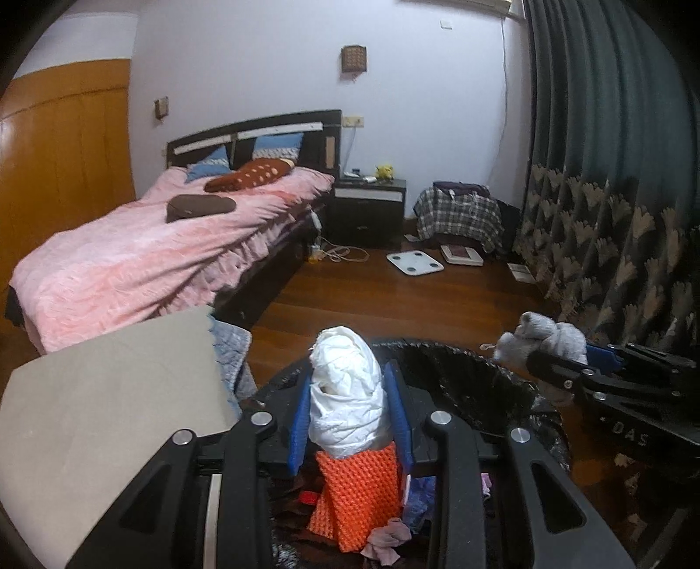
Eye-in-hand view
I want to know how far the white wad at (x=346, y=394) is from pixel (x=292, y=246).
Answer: Around 1438 mm
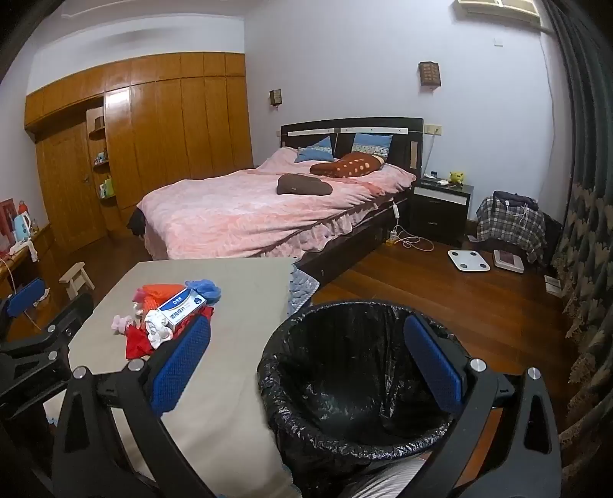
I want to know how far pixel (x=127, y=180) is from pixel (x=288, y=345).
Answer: Around 3239 mm
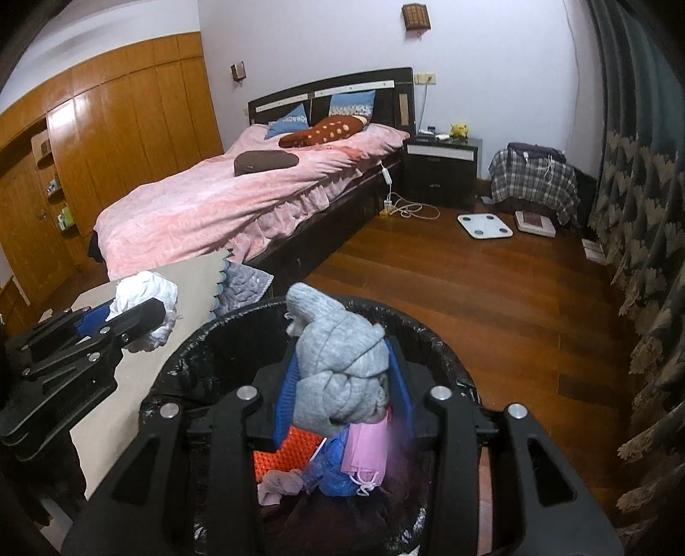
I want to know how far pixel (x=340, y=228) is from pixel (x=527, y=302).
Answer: Around 987 mm
